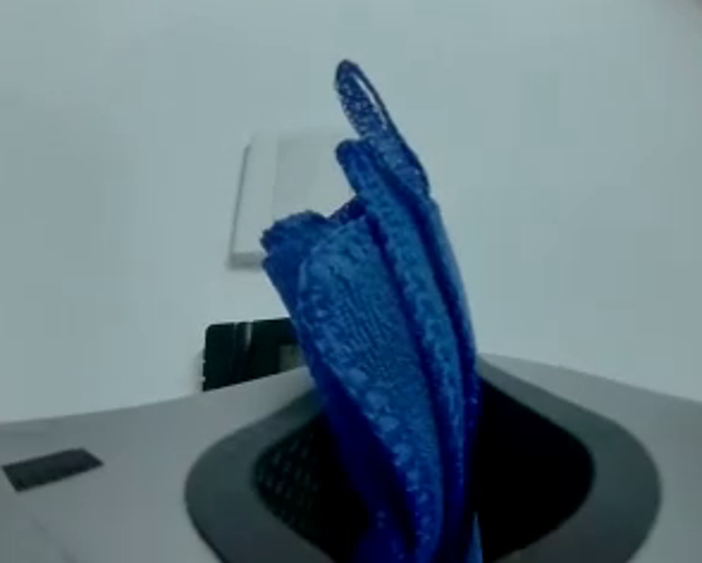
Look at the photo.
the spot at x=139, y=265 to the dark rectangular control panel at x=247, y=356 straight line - 8.4 centimetres
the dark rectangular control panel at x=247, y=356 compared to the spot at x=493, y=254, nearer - the dark rectangular control panel at x=247, y=356
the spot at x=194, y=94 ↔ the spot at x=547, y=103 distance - 28.8 centimetres
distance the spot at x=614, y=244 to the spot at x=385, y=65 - 22.8 centimetres
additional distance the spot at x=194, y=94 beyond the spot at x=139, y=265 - 6.5 centimetres
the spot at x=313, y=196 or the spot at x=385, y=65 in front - the spot at x=313, y=196
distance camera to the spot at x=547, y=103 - 23.9 centimetres
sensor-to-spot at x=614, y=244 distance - 17.7 centimetres
